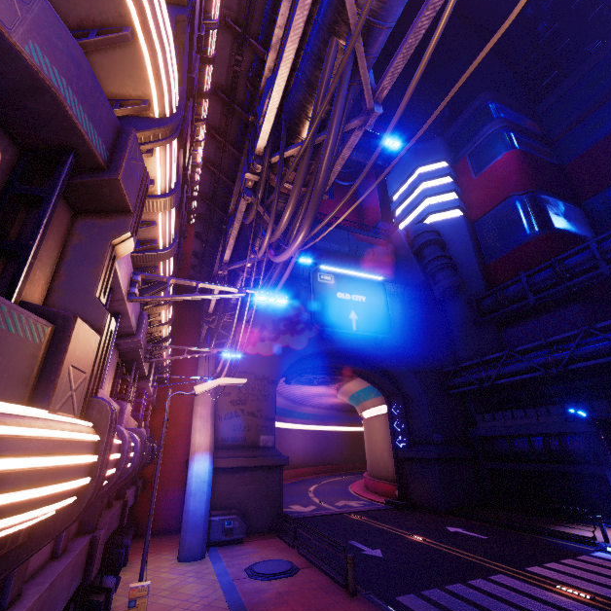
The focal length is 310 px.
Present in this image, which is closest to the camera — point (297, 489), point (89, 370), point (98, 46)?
point (89, 370)

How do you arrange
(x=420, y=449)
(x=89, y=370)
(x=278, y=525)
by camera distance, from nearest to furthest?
(x=89, y=370) → (x=278, y=525) → (x=420, y=449)

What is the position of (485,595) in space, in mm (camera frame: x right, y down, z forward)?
(6047, 9729, 10497)

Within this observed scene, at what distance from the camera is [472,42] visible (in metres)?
51.8

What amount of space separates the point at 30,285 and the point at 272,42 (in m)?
7.51

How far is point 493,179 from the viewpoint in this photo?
106 ft

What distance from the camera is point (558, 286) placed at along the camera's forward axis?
23346 mm

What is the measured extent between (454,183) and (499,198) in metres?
6.56

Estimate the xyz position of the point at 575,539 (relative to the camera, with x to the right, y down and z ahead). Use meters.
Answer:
(13.65, 11.83, 15.86)

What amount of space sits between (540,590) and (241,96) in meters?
19.7

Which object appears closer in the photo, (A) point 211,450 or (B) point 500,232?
(A) point 211,450

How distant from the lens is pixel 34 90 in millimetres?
2408

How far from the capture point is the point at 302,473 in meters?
53.5

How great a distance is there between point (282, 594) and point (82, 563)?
781cm

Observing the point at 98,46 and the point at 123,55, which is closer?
the point at 98,46

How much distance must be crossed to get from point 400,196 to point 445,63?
34.2m

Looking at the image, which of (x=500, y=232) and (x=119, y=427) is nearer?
(x=119, y=427)

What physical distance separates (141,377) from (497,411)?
25.5 metres

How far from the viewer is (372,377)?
99.3ft

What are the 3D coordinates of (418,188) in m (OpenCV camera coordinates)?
(14.24, -14.72, 39.14)

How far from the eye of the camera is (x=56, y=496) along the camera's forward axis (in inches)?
83.3

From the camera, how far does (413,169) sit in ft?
131

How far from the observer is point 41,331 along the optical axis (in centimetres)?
231
